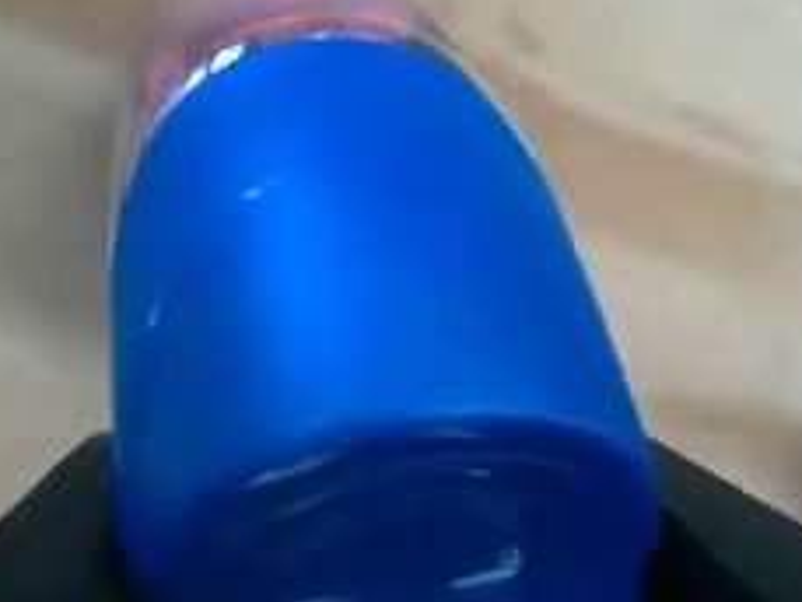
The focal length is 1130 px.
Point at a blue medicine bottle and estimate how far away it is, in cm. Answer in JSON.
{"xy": [365, 460], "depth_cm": 7.7}
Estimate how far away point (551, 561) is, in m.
0.08
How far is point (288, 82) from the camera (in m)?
0.10
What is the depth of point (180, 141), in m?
0.11
